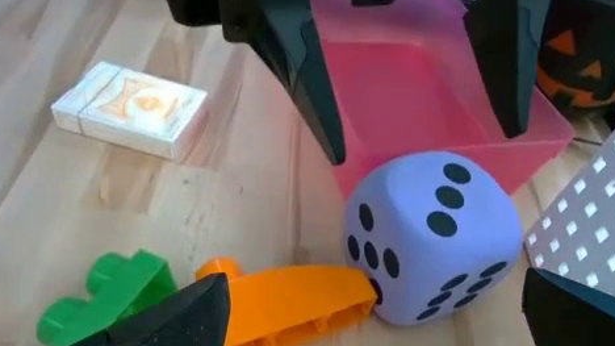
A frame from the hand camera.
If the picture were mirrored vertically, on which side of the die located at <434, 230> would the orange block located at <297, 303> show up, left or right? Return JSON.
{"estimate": "left"}
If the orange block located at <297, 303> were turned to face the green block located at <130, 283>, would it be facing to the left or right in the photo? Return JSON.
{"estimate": "left"}
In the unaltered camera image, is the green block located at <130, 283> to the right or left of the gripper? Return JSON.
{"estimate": "left"}
